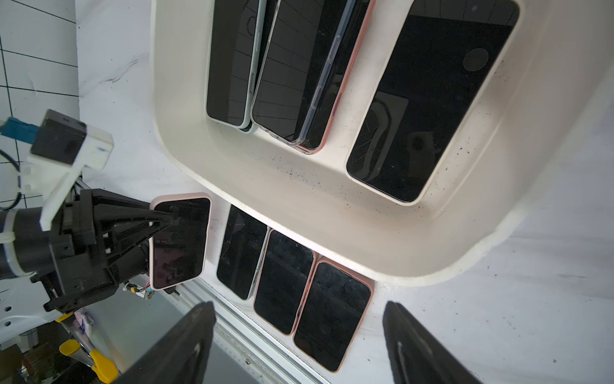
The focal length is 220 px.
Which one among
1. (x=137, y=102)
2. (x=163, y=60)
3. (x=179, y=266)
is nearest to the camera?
(x=163, y=60)

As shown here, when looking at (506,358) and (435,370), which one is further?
(506,358)

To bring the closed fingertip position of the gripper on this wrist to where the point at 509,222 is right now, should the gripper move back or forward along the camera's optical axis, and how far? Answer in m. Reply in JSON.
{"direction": "forward", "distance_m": 0.037}

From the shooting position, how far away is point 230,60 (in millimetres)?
267

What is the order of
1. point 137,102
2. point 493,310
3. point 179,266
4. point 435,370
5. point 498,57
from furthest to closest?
point 137,102, point 179,266, point 493,310, point 498,57, point 435,370

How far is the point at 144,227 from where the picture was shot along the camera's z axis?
0.234m

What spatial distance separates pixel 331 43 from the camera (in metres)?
0.205

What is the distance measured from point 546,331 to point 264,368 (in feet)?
1.206

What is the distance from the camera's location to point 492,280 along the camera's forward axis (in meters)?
0.206

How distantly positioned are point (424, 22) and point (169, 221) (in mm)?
321

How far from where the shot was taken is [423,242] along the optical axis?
192mm

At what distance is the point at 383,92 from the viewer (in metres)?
0.196

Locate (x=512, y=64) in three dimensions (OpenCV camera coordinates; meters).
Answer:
(0.173, -0.097, 0.173)

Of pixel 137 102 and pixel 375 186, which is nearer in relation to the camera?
pixel 375 186

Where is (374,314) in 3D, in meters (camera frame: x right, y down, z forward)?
(0.093, 0.140, 0.264)

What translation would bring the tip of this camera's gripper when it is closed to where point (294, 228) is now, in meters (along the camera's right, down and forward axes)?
(-0.006, -0.019, 0.112)

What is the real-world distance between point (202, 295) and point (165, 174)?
0.221 meters

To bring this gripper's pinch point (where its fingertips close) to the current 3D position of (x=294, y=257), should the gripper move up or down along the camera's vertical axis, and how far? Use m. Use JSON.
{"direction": "down", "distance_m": 0.032}

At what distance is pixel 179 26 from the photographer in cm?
25.1

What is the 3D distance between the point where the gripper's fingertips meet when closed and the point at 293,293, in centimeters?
22.2

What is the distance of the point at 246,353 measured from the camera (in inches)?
14.87

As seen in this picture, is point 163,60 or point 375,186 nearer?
point 375,186

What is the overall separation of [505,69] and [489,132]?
47 mm

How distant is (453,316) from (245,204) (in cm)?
24.5

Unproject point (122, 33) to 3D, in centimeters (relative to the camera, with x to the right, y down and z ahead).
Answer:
(-31.6, -26.5, 38.3)

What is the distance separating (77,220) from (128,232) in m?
0.044

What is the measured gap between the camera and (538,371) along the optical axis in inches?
7.98
